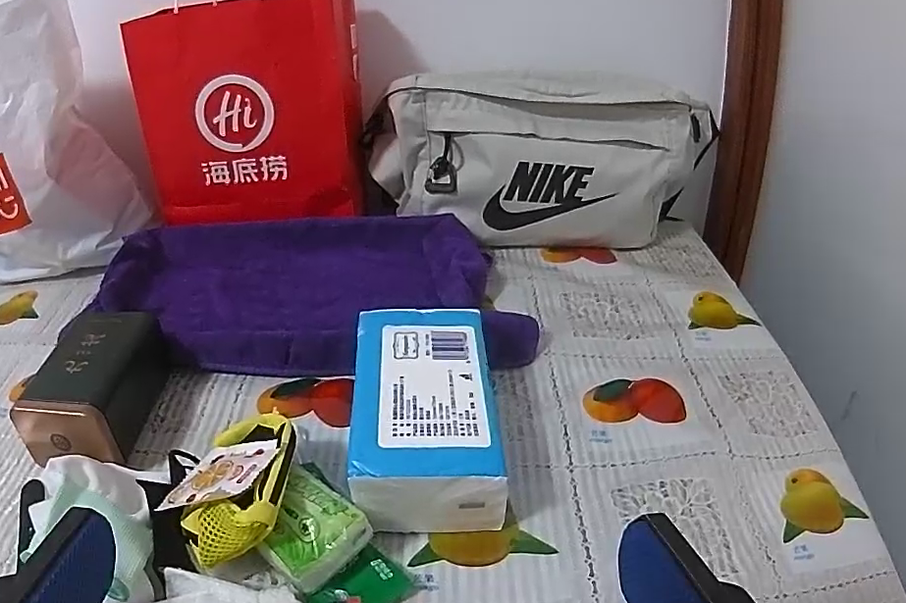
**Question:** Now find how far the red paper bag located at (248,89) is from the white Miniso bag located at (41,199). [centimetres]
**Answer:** 24.6 centimetres

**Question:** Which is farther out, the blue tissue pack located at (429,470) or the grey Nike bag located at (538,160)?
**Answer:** the grey Nike bag

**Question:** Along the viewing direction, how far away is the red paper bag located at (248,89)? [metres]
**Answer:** 0.565 metres

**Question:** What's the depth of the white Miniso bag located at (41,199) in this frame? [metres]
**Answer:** 0.559 metres

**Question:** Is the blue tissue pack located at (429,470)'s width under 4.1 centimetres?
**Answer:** no

